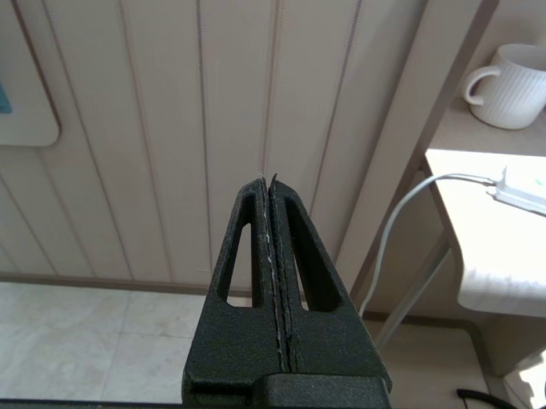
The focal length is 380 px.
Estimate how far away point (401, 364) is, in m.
1.000
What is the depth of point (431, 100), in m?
0.465
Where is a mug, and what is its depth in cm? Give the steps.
Position in the image: (523, 77)
Edges: (489, 65), (545, 104)
Span in pixels = sqrt((545 - 489)**2 + (104 - 65)**2) = 68 px
Physical span ~ 9.4 cm
Depth = focal length * physical span / span in pixels = 380 * 9.4 / 68 = 52.5 cm
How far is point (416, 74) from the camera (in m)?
0.527
